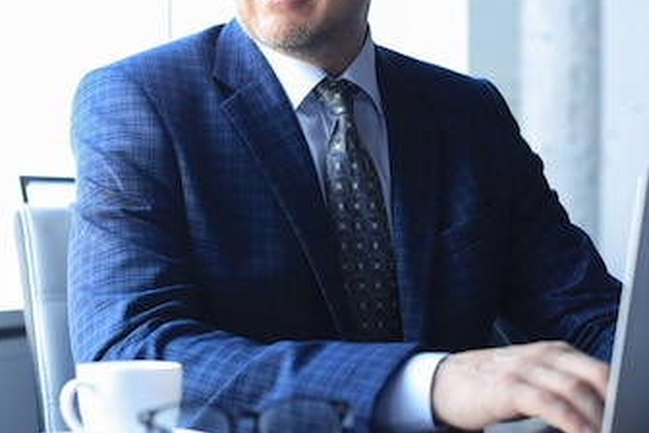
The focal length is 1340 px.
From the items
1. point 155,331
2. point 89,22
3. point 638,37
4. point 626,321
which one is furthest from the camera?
point 638,37

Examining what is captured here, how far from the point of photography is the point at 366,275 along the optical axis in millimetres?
1887

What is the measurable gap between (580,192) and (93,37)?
1.46 metres

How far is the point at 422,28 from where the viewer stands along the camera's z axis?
392cm

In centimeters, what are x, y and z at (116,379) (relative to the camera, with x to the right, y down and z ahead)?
(-19, 15, 125)

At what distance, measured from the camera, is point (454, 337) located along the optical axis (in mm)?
1974

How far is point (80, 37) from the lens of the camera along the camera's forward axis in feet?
9.76

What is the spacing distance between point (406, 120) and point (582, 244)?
35cm

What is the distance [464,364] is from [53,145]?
68.5 inches

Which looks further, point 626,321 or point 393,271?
point 393,271

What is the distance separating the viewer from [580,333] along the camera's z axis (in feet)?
6.55

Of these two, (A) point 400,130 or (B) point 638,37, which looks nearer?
(A) point 400,130

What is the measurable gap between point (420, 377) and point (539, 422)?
307 millimetres

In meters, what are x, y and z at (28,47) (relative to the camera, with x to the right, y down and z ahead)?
(-0.62, -0.35, 2.82)

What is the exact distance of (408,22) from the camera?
3.93 m

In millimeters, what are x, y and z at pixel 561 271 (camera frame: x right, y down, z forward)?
(372, 87, 2100)

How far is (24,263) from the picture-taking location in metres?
1.89

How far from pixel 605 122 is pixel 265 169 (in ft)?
6.76

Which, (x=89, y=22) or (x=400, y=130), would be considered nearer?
(x=400, y=130)

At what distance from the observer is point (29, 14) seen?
9.26 ft

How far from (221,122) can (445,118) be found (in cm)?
45

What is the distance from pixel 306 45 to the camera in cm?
202

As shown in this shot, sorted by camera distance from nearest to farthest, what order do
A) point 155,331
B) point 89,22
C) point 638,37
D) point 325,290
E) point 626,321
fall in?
1. point 626,321
2. point 155,331
3. point 325,290
4. point 89,22
5. point 638,37
